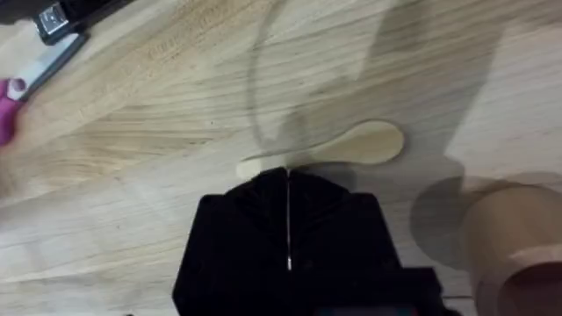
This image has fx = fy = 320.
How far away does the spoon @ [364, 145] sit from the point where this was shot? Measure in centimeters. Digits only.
19.0
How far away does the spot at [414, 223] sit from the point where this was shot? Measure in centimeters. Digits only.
19.3
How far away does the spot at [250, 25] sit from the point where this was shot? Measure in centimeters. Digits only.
19.5
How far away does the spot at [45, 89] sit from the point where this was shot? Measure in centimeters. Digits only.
27.7
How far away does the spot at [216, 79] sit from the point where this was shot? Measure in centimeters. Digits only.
21.4
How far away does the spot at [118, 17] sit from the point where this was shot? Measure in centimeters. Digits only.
22.8
